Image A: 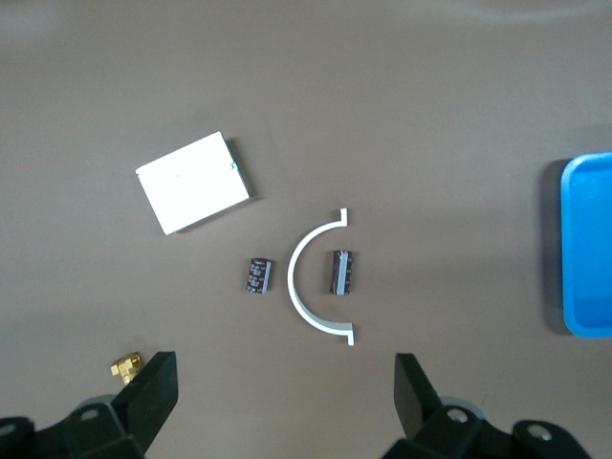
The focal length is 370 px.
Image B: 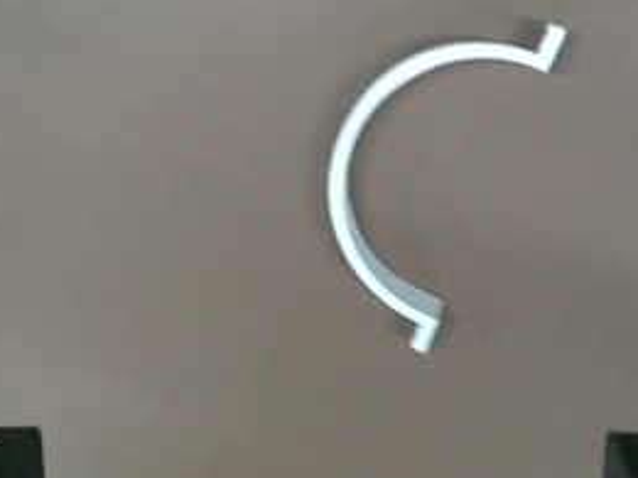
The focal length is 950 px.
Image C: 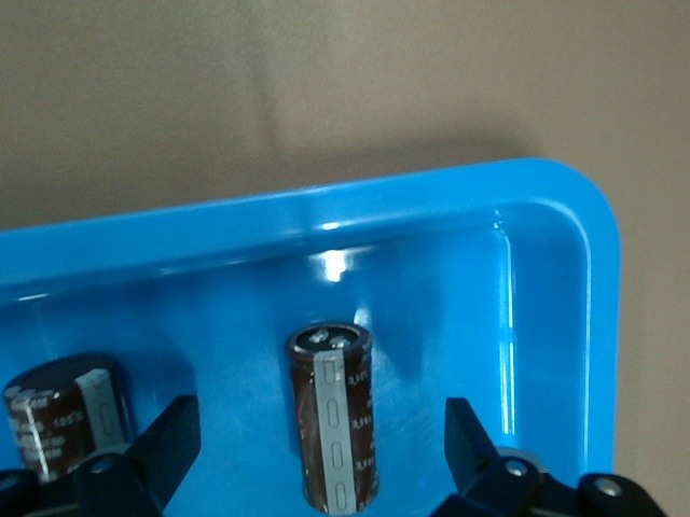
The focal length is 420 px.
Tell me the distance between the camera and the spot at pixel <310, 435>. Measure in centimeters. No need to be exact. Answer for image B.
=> 61 cm
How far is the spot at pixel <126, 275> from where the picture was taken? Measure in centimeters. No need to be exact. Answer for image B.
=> 59 cm
